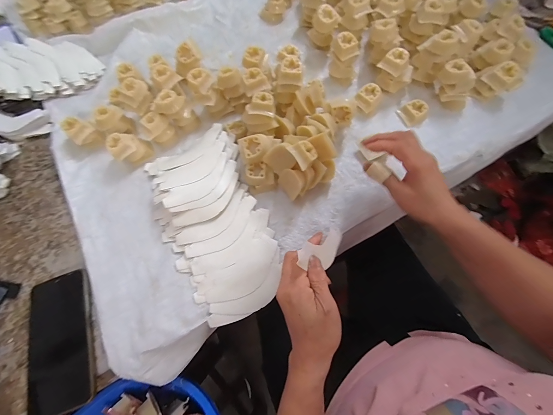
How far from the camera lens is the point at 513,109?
45.1cm

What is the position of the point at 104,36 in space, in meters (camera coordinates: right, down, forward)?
(-0.351, -0.348, 0.514)

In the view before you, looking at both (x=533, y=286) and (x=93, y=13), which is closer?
(x=533, y=286)

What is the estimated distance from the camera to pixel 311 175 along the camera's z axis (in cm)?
36.3

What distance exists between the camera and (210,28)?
21.63 inches

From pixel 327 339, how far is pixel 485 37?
1.884 ft

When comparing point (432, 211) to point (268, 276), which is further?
point (268, 276)

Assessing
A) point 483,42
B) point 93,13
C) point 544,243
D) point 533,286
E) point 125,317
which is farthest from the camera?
point 544,243

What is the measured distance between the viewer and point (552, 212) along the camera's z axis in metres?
1.06

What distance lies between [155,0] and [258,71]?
39.5 centimetres

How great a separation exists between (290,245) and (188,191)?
0.17 m

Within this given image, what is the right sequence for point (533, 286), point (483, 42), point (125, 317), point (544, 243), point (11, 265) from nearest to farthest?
point (533, 286) < point (125, 317) < point (11, 265) < point (483, 42) < point (544, 243)

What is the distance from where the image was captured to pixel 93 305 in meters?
0.35

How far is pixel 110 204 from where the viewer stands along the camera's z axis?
0.41 m

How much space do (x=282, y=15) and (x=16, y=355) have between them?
740 millimetres

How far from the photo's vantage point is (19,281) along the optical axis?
1.206 ft

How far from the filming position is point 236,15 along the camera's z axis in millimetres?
557

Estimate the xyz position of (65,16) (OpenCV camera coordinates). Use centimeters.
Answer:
(-44.9, -40.6, 53.2)

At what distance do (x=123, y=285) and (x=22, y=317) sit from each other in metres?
0.15

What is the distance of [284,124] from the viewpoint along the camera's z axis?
40.6 centimetres

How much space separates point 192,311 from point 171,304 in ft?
0.10

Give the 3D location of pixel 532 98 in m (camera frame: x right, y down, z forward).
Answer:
(0.434, -0.186, 0.454)

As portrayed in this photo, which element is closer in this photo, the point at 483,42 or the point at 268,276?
the point at 268,276
